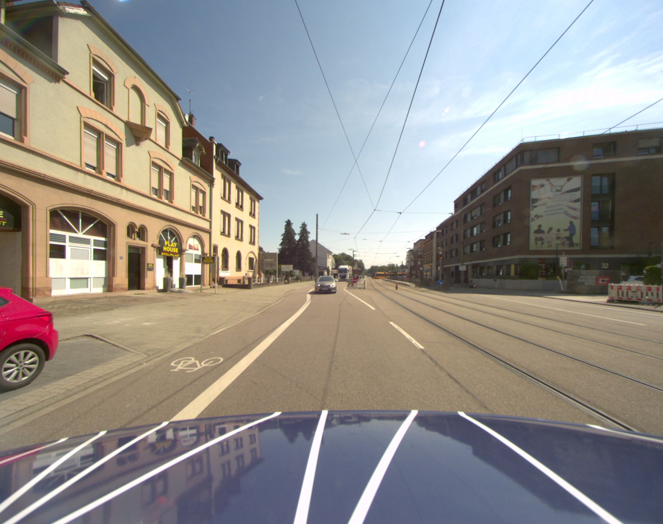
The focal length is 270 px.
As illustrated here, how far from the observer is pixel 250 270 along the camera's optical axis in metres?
31.5

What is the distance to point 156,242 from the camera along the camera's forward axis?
16.0 m

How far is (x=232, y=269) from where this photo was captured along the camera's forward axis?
86.1 ft

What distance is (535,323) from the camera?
9.31 m

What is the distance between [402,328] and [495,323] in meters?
3.58

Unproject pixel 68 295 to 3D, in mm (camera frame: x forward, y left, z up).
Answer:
(11065, 11379, -1459)

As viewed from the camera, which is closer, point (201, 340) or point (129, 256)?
point (201, 340)

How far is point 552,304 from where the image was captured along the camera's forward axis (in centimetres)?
1571

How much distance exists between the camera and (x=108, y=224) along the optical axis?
1274 centimetres

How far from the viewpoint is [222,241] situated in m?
24.5

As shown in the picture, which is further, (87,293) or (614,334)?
(87,293)

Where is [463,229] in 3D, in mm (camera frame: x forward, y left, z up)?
(51888, -25094, 6063)

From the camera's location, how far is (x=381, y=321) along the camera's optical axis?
919cm

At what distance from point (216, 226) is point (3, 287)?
590 inches

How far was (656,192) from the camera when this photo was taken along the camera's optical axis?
1169 inches

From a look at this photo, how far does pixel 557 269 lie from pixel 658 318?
71.3 ft

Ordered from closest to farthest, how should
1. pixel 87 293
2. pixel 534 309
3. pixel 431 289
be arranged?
pixel 87 293 → pixel 534 309 → pixel 431 289

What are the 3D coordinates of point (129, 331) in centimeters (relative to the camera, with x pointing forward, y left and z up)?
(708, 560, -194)

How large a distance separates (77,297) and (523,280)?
3843 centimetres

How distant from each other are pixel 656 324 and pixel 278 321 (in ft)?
44.6

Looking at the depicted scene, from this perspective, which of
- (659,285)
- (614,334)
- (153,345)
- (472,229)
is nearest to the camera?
(153,345)

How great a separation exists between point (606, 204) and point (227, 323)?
44509 millimetres

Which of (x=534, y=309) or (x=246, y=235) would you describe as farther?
(x=246, y=235)
